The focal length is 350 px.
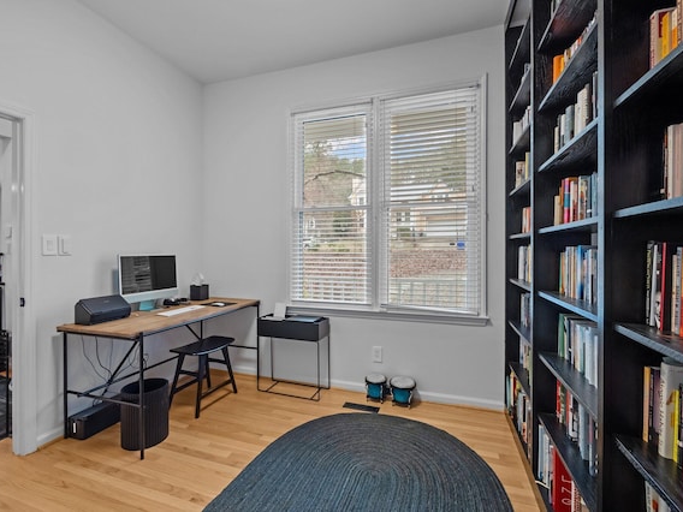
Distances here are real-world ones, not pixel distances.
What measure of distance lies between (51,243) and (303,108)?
2157 mm

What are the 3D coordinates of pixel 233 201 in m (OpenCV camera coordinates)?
(-1.05, -0.53, 3.37)

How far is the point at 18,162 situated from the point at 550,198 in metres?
2.97

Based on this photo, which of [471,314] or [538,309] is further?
[471,314]

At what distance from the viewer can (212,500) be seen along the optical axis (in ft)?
5.47

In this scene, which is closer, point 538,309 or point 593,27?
point 593,27

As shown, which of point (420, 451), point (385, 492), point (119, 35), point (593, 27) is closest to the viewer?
point (593, 27)

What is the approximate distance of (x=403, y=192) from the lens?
9.50ft

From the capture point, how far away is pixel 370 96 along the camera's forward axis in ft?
9.61

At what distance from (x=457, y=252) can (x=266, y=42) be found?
227cm

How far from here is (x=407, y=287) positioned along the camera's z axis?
289 centimetres

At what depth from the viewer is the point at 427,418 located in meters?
2.53

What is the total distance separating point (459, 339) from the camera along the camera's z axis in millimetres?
2758

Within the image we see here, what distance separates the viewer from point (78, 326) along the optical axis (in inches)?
82.9

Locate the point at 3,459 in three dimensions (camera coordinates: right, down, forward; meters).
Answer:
(-1.94, 1.17, 1.96)

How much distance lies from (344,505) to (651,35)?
210cm

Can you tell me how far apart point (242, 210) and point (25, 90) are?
1691 mm

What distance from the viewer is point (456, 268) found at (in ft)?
9.11

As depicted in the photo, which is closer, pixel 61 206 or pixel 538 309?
pixel 538 309

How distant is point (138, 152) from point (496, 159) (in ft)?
9.19

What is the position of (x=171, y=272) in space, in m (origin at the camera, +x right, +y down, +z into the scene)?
(-1.43, 0.14, 2.90)

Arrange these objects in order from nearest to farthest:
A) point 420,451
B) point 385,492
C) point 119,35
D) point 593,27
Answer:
point 593,27 < point 385,492 < point 420,451 < point 119,35

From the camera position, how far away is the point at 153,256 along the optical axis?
2.74 meters
